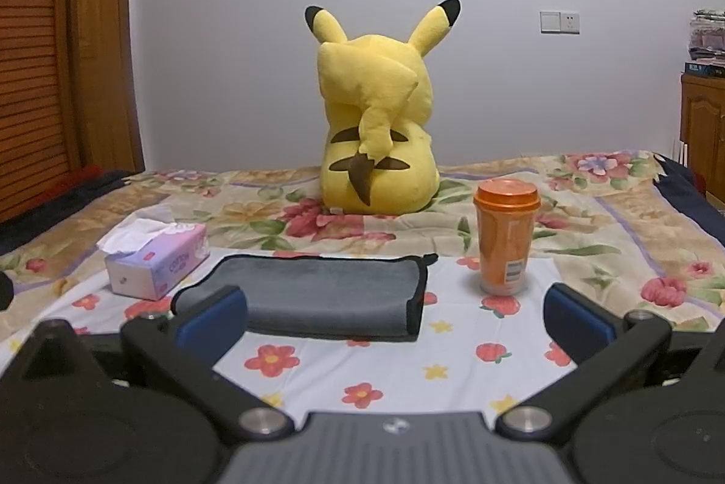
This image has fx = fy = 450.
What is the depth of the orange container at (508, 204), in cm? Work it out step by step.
Real size ≈ 6.4 cm
Opposite edges: (478, 236), (531, 236)
Size in pixels = 531 - 478 = 53 px
Depth = focal length · real size / size in pixels = 450 · 6.4 / 53 = 54.3 cm
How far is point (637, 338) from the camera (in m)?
0.075
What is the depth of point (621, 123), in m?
1.794
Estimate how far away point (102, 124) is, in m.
1.705
